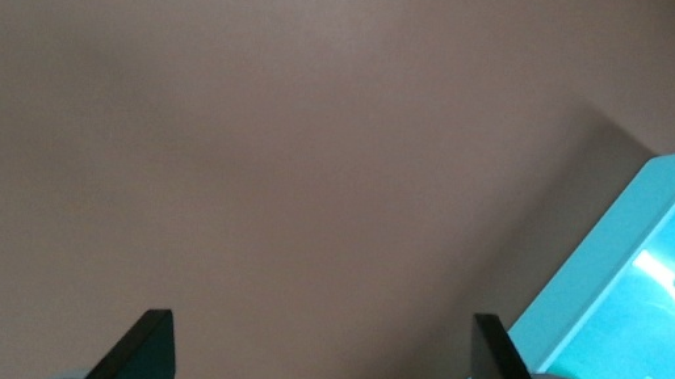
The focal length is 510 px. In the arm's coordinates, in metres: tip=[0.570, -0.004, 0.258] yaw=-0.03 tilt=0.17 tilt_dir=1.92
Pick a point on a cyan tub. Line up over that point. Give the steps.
Cyan tub: at (621, 297)
Going straight down, the gripper lands at: (364, 225)
Error right in the image ≈ 0.204 m
Error up in the image ≈ -0.058 m
Image right, in the arm's axes = (cos(yaw), sin(yaw)) = (cos(-0.03), sin(-0.03)) = (1.000, -0.030)
Image up, in the arm's axes = (-sin(yaw), cos(yaw)) = (0.030, 1.000)
Move = error right · image right + error up · image up = 0.204 · (1.000, -0.030) + (-0.058) · (0.030, 1.000) = (0.202, -0.064) m
Goal = tip + move = (0.570, -0.004) + (0.202, -0.064) = (0.772, -0.068) m
Length of the move = √(0.202² + (-0.064)²) = 0.212 m
Already lined up (within 0.02 m)? 0.212 ≥ 0.02, so no
